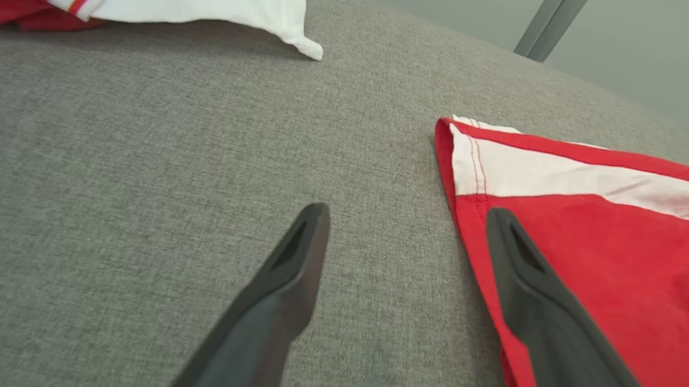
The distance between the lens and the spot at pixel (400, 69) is 26 cm.
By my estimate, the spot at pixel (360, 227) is 17 cm from the camera.
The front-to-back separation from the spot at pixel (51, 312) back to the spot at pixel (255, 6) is 10 cm.
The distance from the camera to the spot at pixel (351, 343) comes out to 14 cm.
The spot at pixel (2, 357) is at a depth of 12 cm.
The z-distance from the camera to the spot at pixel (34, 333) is 12 cm.
